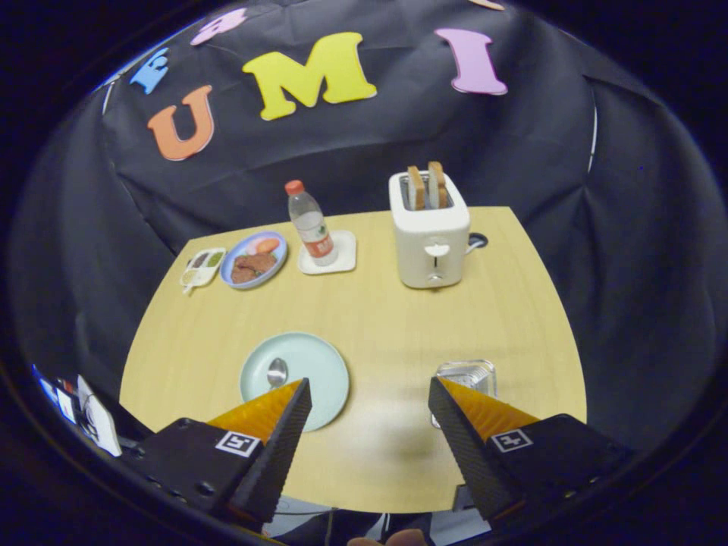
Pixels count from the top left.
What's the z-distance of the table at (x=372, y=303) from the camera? 473 mm.
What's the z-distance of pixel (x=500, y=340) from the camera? 364 mm.
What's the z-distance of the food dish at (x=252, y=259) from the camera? 579 mm.
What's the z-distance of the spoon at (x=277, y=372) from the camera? 378 mm.
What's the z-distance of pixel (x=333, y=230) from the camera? 669 mm.
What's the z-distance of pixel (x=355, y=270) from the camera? 545 mm.
